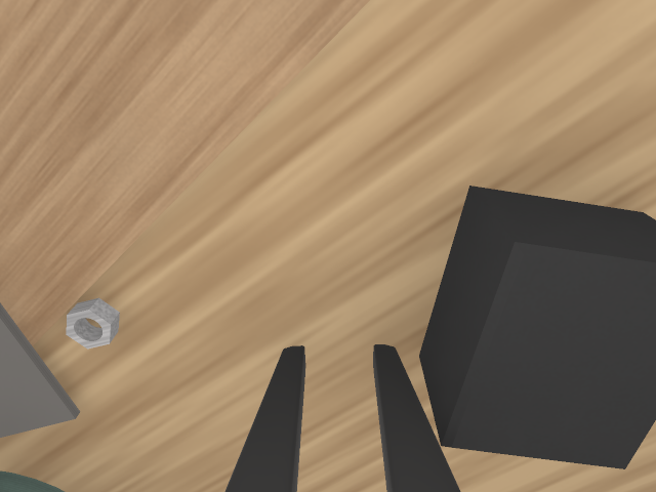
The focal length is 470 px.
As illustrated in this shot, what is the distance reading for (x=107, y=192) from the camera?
0.094m

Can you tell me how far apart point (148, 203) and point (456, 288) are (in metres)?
0.064

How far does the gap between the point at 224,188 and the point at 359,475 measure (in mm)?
89

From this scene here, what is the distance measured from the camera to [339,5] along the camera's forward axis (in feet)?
0.259

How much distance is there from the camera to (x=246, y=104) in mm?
86

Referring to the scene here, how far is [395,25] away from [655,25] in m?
0.045

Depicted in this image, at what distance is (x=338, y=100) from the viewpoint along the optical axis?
87mm

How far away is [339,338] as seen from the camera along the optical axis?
0.364 feet

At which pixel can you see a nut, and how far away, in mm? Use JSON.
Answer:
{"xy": [89, 331], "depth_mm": 109}

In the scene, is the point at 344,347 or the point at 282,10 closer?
the point at 282,10

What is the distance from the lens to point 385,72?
85 mm

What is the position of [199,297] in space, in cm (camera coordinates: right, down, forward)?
(-2.9, 1.2, 10.7)

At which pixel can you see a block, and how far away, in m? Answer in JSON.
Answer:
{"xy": [545, 330], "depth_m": 0.074}

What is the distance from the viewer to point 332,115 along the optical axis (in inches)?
3.49

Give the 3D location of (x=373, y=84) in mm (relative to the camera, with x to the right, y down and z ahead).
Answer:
(8, -30, 86)

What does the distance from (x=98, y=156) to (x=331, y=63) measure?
0.158ft

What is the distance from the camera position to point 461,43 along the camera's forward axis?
8.3cm

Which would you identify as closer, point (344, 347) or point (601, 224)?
point (601, 224)
